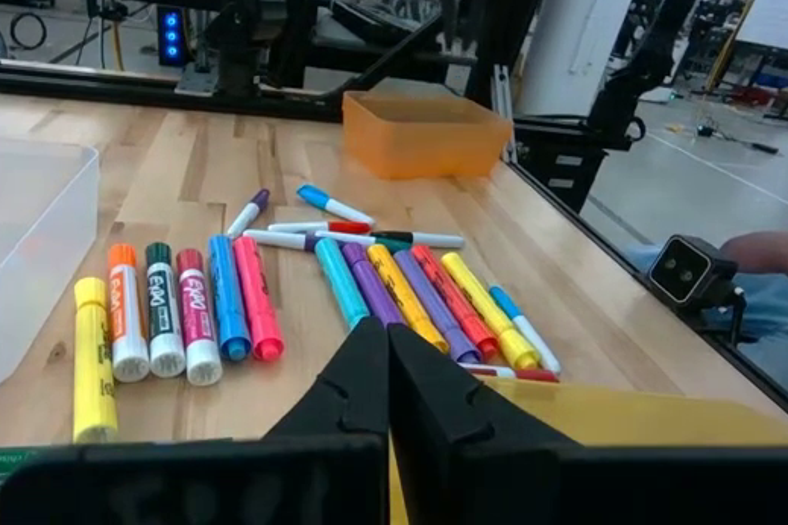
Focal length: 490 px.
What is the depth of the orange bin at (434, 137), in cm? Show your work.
True size ~ 20.1 cm
Opposite edges: (345, 134), (505, 142)
Size in pixels = sqrt((505 - 345)**2 + (142 - 134)**2) = 160 px
Distance = focal length * true size / size in pixels = 490 * 20.1 / 160 = 61.6 cm
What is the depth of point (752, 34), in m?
3.804
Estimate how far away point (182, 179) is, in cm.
50.6
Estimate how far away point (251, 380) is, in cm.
28.4
